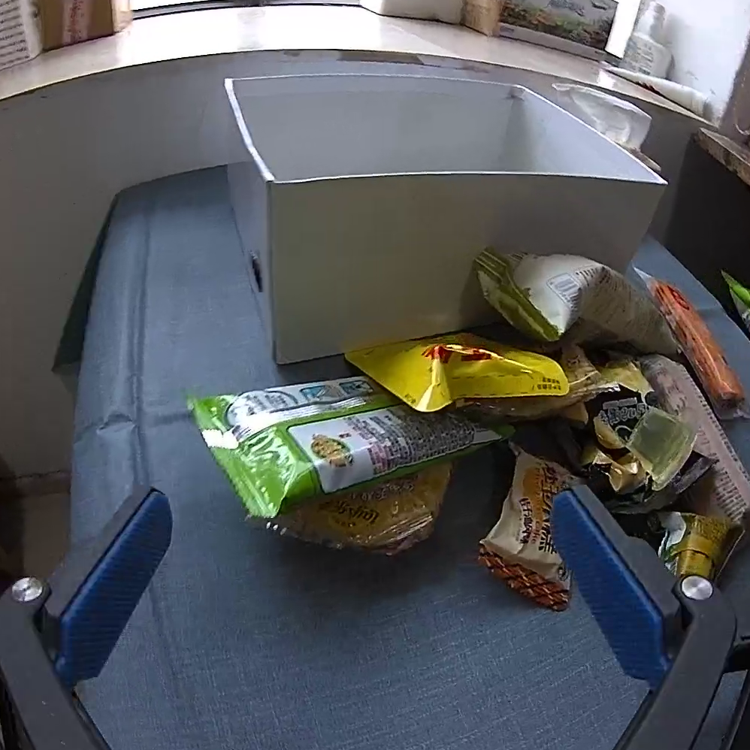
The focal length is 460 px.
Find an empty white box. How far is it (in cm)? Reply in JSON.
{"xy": [448, 212], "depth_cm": 23.0}
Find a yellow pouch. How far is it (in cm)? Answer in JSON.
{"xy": [456, 373], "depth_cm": 19.2}
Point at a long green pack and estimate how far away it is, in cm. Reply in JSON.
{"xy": [327, 444], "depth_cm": 18.0}
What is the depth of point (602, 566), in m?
0.080
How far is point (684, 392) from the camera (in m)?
0.262
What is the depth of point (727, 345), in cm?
34.3
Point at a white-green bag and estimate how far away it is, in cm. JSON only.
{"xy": [569, 294], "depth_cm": 22.4}
